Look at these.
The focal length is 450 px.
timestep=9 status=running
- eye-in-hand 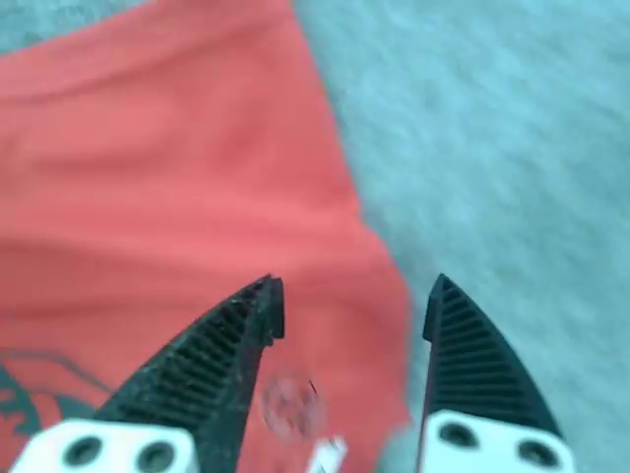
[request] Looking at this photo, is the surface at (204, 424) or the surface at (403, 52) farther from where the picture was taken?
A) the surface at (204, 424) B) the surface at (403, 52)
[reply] B)
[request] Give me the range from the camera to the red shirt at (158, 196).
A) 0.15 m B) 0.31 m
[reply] A)
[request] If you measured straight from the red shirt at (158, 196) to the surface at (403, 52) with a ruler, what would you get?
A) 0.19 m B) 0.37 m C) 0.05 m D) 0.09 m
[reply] D)
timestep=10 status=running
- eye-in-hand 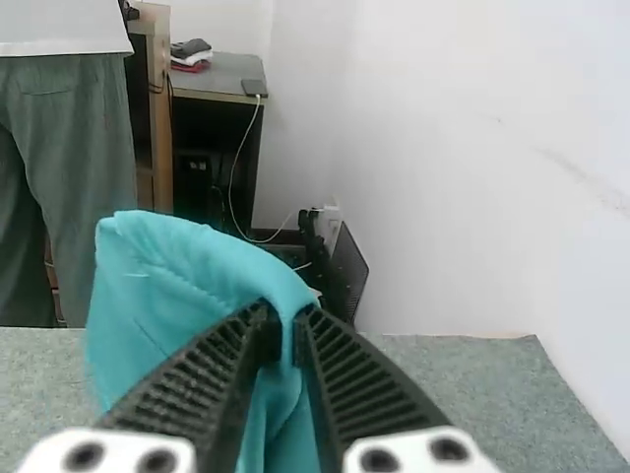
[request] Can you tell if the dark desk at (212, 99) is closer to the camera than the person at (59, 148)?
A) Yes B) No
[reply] B)
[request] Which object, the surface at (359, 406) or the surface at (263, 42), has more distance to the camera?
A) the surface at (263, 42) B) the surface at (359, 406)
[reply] A)
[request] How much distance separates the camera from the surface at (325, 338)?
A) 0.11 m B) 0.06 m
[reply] A)
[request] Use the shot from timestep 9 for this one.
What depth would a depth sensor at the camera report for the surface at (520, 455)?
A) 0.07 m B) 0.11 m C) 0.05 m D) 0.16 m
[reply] A)
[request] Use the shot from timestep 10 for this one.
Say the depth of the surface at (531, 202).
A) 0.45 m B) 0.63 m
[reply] B)
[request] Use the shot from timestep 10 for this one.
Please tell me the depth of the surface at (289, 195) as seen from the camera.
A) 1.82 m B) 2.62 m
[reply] A)
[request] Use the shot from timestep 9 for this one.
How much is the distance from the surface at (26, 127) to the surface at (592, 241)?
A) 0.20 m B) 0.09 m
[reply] A)
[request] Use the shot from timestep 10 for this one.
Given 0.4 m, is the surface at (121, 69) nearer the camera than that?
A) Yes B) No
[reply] B)
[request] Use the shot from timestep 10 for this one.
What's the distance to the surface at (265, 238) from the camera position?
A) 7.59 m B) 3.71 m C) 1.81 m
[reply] C)
